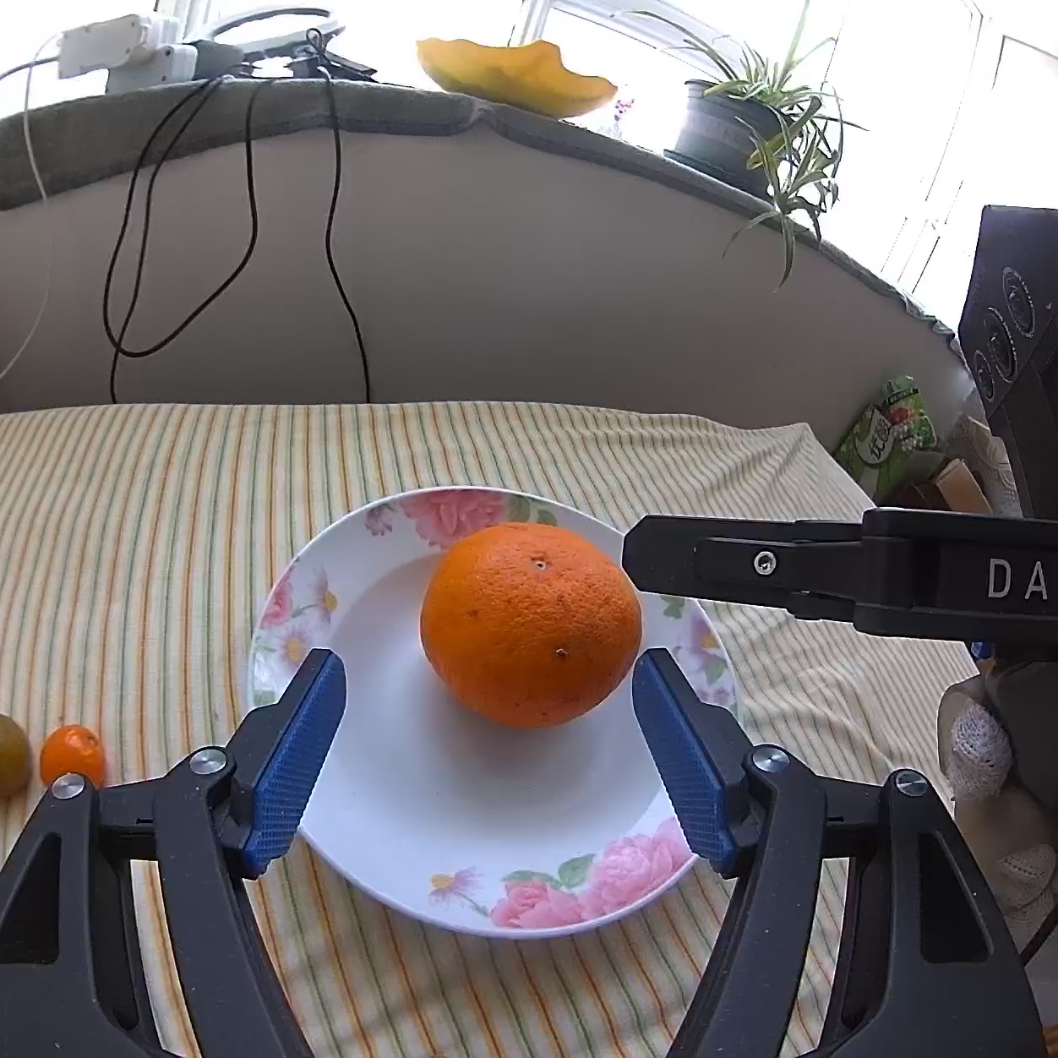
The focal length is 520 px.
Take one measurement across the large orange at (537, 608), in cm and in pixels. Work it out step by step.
Real span ≈ 6.7 cm
Opposite edges: (477, 711), (580, 537)
Span in the image = √((580 - 477)² + (711 - 537)²) = 202 px
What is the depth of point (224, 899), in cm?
4.3
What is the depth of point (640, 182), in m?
0.373
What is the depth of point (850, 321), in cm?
54.3
